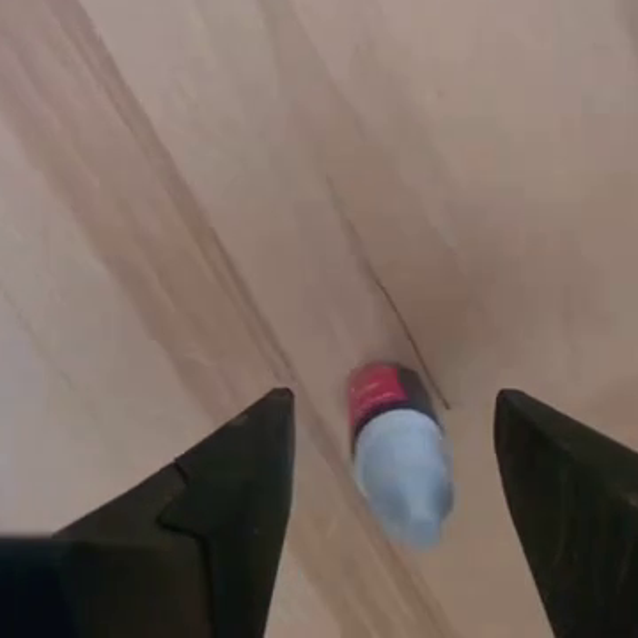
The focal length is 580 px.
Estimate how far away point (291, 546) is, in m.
0.14
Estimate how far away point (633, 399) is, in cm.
13.6
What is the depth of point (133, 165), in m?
0.12
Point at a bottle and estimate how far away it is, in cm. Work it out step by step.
Location: (399, 445)
Endpoints: (353, 461), (448, 449)
Size in the image = √((448 − 353)² + (461 − 449)²) = 96 px
True size ≈ 1.7 cm
Distance = focal length × true size / size in the image = 580 × 1.7 / 96 = 10.3 cm
